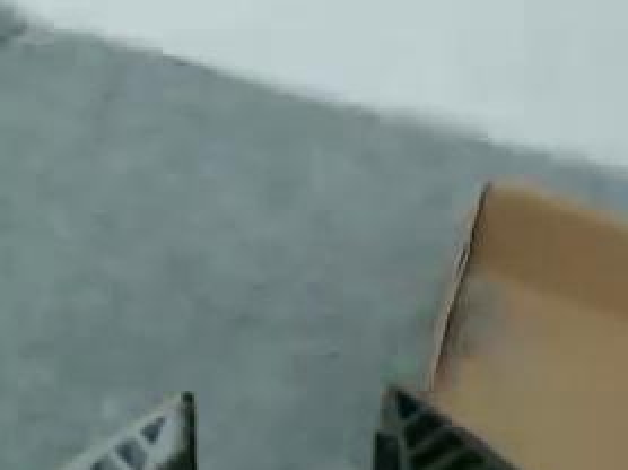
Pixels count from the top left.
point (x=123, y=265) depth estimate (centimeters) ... 35.4
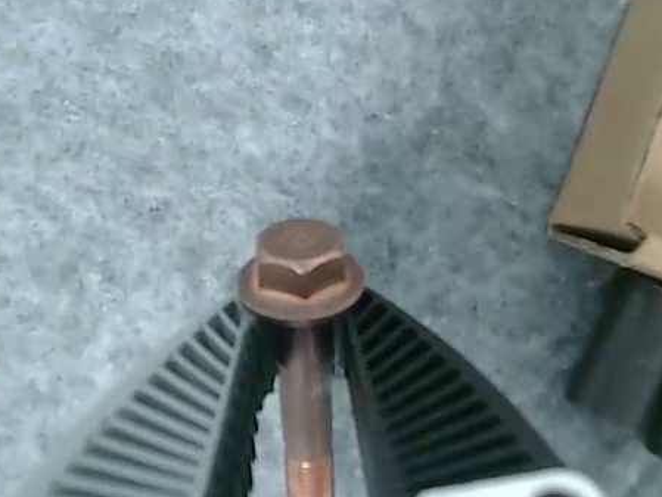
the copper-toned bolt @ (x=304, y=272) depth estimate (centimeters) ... 10.8
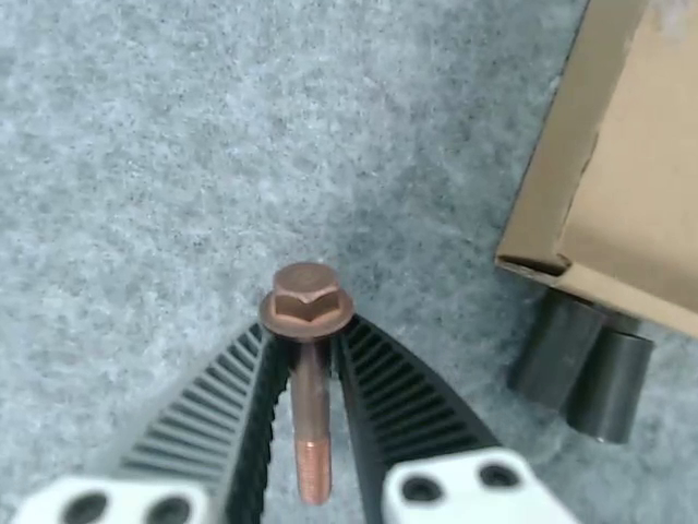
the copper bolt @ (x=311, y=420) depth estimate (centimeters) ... 12.4
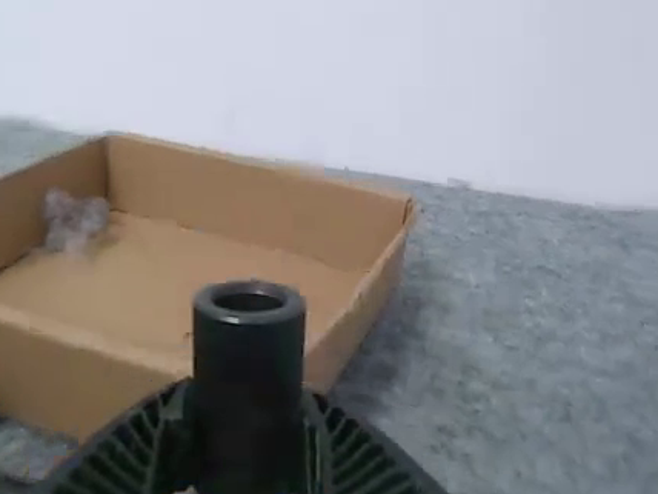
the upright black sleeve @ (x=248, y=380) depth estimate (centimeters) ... 11.0
